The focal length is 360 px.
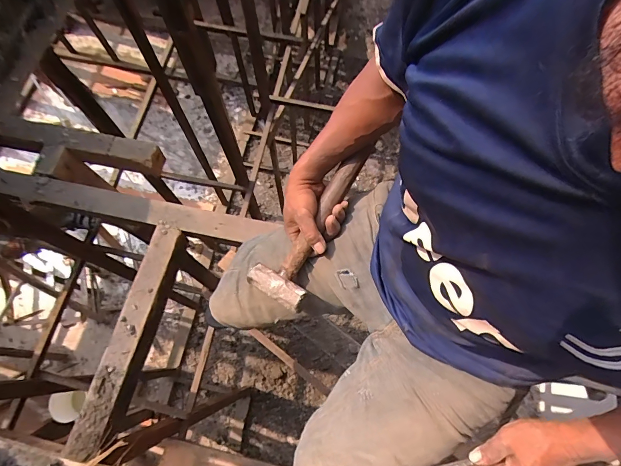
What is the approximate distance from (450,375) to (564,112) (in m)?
0.387

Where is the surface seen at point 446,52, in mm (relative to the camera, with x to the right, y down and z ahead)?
(94, -124, 249)

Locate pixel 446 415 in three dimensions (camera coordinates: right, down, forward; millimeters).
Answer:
(180, 241, 477)

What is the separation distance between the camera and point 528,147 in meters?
0.199

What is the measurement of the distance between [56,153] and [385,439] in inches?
31.71

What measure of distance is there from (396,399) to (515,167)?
390 mm

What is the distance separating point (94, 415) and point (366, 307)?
0.468m

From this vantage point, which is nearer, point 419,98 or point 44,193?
point 419,98

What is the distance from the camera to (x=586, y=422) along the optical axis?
0.415 metres

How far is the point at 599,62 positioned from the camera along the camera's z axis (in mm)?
164

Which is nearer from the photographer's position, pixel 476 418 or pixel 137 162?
pixel 476 418

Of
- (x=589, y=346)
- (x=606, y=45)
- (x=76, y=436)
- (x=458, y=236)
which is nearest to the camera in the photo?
(x=606, y=45)

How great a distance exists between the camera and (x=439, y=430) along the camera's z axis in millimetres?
478

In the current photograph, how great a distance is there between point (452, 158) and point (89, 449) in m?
0.664

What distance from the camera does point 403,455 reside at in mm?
481

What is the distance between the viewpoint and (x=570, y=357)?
25.2 centimetres

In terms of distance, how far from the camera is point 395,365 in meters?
0.509

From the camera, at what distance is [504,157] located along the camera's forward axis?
21.5 cm

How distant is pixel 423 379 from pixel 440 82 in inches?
15.24

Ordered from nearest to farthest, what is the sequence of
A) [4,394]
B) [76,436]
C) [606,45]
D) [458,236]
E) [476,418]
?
[606,45] < [458,236] < [476,418] < [76,436] < [4,394]

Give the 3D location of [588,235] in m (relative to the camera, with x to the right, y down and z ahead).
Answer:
(0.151, 0.001, 0.196)

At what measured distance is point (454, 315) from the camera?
0.360 meters

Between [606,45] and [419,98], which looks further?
[419,98]
